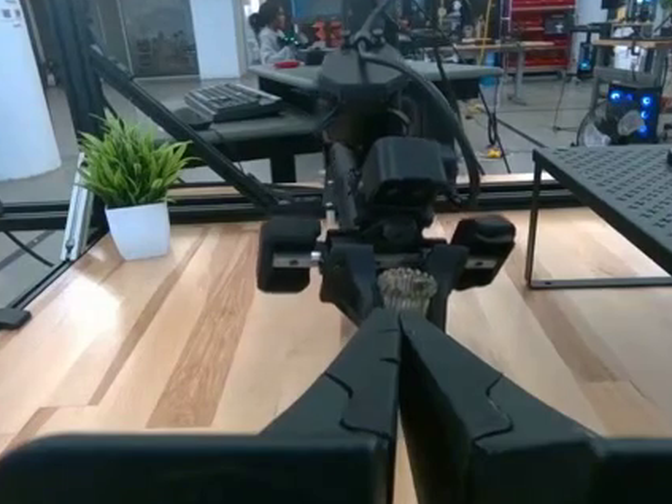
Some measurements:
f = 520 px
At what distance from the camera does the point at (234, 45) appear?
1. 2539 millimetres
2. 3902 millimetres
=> 2.
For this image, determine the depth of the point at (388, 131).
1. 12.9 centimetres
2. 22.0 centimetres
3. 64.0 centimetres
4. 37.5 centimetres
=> 4.
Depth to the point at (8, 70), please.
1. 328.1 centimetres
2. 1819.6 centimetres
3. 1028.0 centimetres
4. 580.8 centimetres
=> 1.
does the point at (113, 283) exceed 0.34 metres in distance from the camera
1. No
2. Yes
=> 2.
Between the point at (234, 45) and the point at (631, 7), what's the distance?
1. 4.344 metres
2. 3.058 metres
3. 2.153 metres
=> 2.
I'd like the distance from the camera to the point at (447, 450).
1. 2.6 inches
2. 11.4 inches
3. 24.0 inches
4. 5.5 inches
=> 1.
